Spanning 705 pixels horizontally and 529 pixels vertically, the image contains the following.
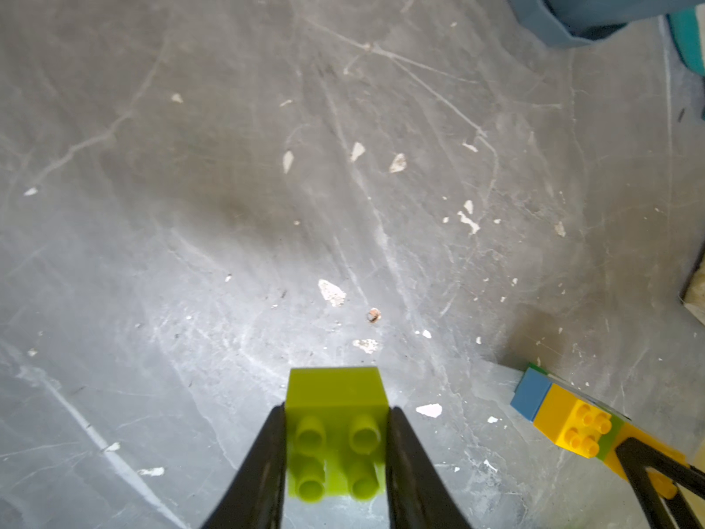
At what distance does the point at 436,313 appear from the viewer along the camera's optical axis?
234mm

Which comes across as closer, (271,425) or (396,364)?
(271,425)

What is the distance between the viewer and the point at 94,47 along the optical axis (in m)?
0.121

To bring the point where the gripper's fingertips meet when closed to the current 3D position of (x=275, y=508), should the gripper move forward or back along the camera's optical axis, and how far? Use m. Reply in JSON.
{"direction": "back", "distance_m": 0.018}

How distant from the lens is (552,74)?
0.739 ft

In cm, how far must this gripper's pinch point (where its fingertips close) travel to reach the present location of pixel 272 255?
10.3

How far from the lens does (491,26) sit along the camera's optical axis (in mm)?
197

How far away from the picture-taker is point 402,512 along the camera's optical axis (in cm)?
7.7

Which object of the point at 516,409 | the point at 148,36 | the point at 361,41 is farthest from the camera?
the point at 516,409

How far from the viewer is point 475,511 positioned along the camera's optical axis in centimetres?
31.4

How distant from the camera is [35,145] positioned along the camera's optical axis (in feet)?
0.395

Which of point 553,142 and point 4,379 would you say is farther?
point 553,142

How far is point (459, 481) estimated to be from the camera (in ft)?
0.958

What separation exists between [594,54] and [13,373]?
1.373ft

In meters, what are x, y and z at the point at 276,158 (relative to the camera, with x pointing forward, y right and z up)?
(0.162, -0.043, 0.056)

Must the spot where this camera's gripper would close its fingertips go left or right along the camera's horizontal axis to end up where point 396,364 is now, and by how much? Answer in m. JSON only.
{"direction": "right", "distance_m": 0.040}

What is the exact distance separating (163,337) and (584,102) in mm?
339

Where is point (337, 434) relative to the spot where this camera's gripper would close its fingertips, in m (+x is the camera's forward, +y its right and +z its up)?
(-0.008, 0.003, 0.002)

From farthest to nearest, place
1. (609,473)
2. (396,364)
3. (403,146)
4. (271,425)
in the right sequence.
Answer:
(609,473)
(396,364)
(403,146)
(271,425)

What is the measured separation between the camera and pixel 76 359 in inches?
5.71

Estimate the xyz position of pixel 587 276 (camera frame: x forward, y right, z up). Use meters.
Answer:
(0.295, 0.219, -0.010)

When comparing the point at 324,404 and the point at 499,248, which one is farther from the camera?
the point at 499,248

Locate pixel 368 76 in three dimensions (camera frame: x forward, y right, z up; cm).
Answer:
(17.2, 0.9, 10.3)

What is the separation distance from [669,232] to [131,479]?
0.512 meters

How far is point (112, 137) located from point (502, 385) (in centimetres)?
33.4

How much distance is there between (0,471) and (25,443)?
0.059ft

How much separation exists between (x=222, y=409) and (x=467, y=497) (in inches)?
10.34
